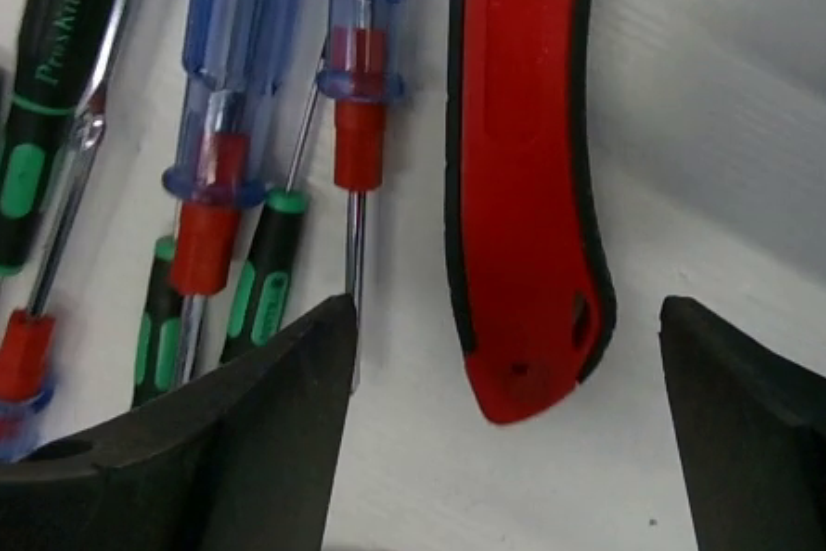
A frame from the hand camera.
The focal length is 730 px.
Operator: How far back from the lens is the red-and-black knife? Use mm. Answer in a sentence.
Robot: It's roughly 159 mm from the lens.
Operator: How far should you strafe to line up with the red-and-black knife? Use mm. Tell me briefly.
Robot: 5 mm right or so.
